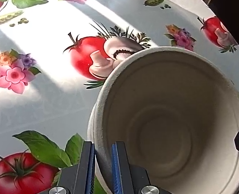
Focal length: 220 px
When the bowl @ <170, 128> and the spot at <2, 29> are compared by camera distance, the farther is the spot at <2, 29>.
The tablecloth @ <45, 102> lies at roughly 208 millimetres from the camera.
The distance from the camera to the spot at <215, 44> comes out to 356 millimetres.
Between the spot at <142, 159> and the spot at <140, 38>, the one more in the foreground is the spot at <142, 159>.
